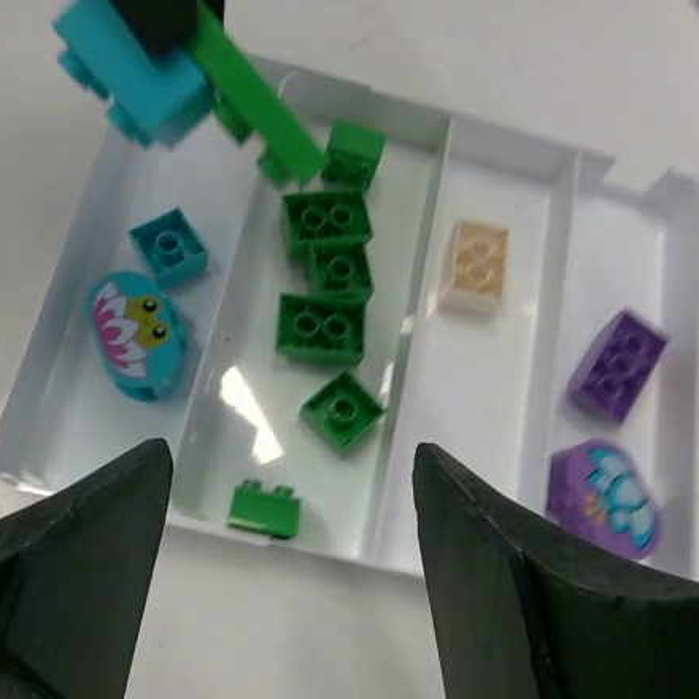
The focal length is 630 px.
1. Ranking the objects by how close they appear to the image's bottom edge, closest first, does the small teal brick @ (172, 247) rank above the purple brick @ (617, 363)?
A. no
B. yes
A. no
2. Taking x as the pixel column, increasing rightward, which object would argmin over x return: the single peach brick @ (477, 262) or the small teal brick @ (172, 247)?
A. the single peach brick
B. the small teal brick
B. the small teal brick
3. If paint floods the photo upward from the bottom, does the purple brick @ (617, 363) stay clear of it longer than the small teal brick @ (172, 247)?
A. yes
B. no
B. no
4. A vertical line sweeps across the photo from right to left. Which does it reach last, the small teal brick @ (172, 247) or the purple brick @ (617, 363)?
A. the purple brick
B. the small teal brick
B. the small teal brick
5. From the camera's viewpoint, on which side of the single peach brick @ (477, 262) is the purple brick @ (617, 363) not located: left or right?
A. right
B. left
B. left
